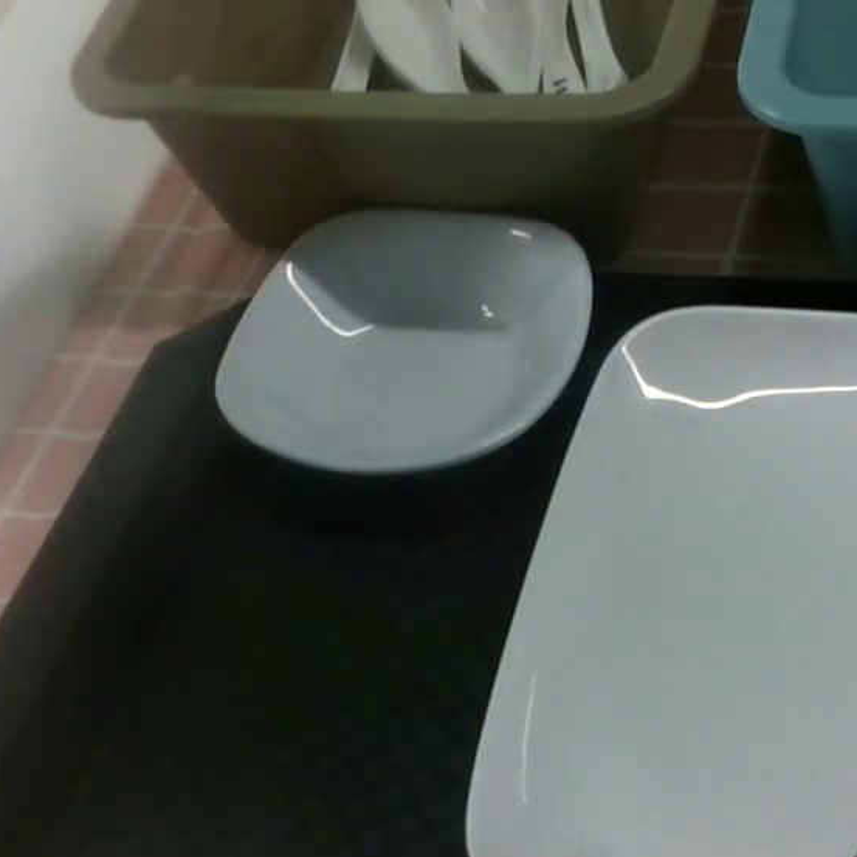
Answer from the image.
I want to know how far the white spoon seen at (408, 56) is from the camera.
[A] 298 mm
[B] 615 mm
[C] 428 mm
B
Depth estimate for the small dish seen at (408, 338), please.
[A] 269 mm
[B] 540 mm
B
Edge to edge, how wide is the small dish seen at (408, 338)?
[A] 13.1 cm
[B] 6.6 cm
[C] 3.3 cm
A
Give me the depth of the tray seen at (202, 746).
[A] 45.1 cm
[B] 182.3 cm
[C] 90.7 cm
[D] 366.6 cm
A
